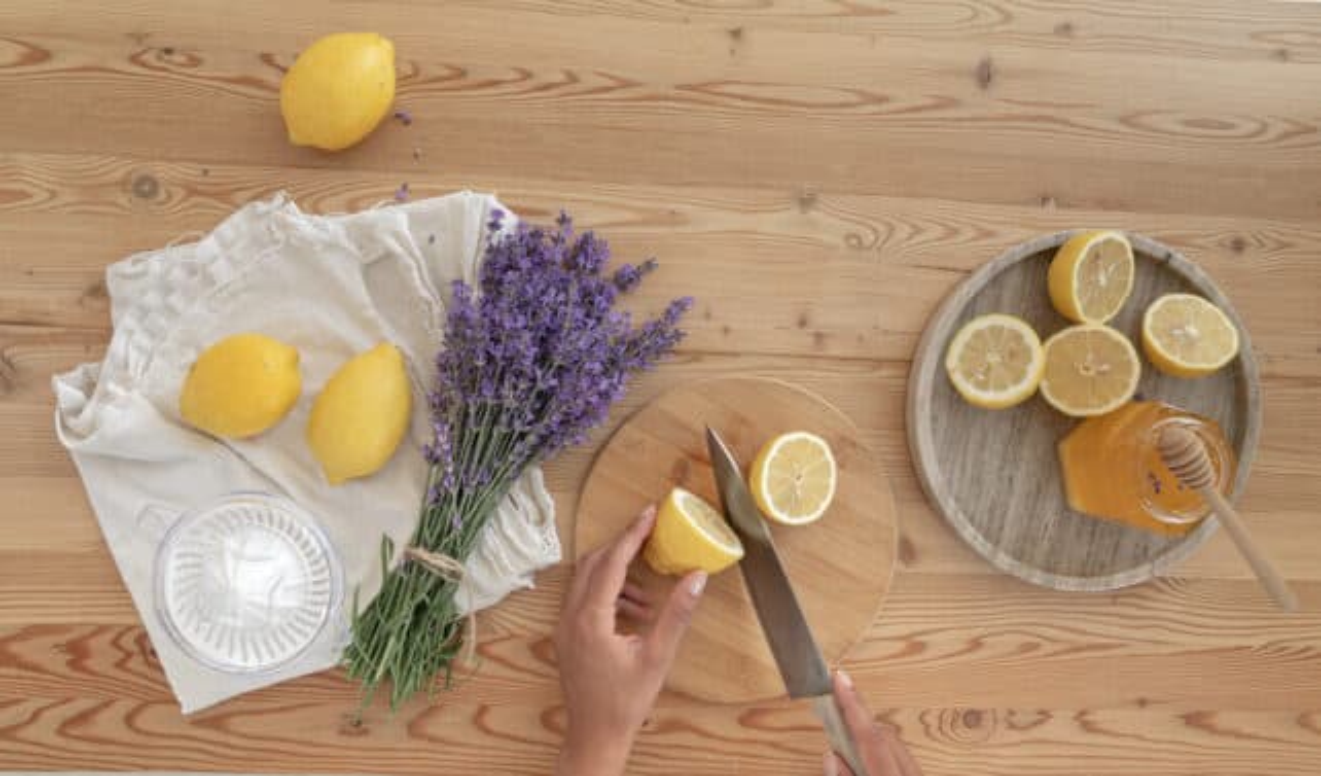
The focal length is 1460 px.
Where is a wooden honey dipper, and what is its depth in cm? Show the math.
Location: (1204, 482)
Edge pixels: (1165, 429), (1293, 610)
Apparent span = sqrt((1293 - 1165)^2 + (610 - 429)^2) = 222 px
Real span ≈ 13.0 cm
Distance from the camera = focal length * real span / apparent span = 1460 * 13.0 / 222 = 85.5 cm
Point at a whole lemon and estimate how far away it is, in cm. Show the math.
Location: (361, 414)
Edge pixels: (330, 482), (394, 346)
Apparent span = sqrt((394 - 330)^2 + (482 - 346)^2) = 150 px
Real span ≈ 8.9 cm
Distance from the camera = focal length * real span / apparent span = 1460 * 8.9 / 150 = 86.6 cm
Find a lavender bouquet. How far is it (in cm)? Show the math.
Location: (501, 422)
Edge pixels: (365, 698), (595, 237)
Apparent span = sqrt((595 - 365)^2 + (698 - 237)^2) = 515 px
Real span ≈ 30.9 cm
Distance from the camera = focal length * real span / apparent span = 1460 * 30.9 / 515 = 87.6 cm
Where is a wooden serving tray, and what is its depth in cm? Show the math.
Location: (1023, 439)
Edge pixels: (974, 546), (1184, 258)
Apparent span = sqrt((1184 - 974)^2 + (546 - 258)^2) = 356 px
Real span ≈ 23.2 cm
Distance from the camera = focal length * real span / apparent span = 1460 * 23.2 / 356 = 95.1 cm
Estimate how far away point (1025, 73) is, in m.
0.983
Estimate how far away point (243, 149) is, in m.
0.934
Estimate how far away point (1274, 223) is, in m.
0.995
